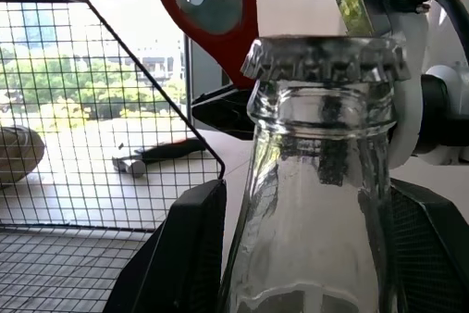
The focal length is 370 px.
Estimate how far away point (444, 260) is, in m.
0.065
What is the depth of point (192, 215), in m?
0.079
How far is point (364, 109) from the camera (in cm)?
7.7
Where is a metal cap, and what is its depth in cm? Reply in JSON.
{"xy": [354, 68], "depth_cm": 7.3}
